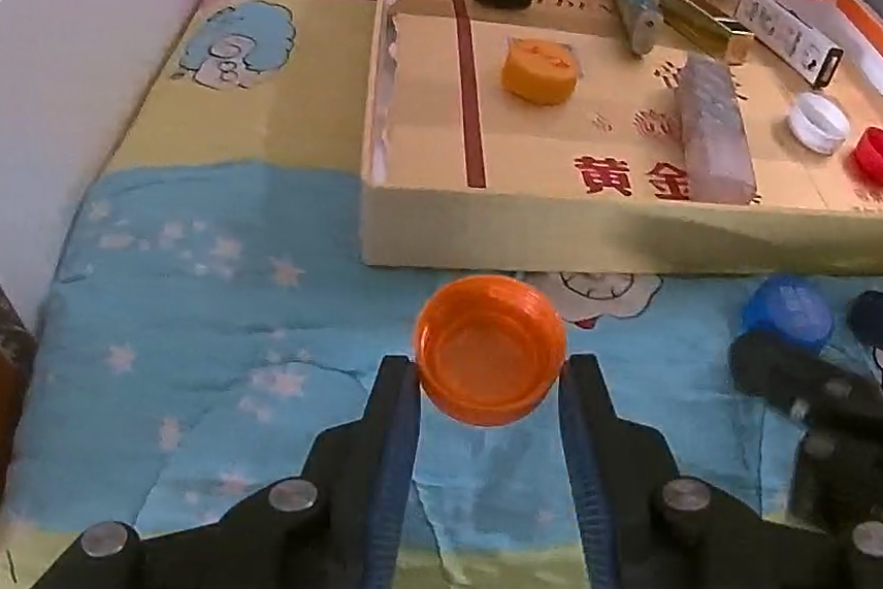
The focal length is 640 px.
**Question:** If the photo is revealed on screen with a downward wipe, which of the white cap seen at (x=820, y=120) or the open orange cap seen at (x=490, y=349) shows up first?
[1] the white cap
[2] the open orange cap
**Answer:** [1]

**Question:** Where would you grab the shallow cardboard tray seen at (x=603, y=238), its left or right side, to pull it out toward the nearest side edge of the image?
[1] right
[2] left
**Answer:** [1]

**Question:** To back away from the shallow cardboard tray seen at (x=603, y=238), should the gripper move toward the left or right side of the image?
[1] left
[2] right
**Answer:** [1]

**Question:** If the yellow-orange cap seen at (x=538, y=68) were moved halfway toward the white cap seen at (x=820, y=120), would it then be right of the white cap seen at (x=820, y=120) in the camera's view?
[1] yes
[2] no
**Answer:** [2]

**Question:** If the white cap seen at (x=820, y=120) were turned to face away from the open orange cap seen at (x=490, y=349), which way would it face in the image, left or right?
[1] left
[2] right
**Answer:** [2]

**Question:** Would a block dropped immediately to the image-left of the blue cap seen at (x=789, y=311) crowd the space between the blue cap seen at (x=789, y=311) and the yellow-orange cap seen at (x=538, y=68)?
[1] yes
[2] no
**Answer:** [1]

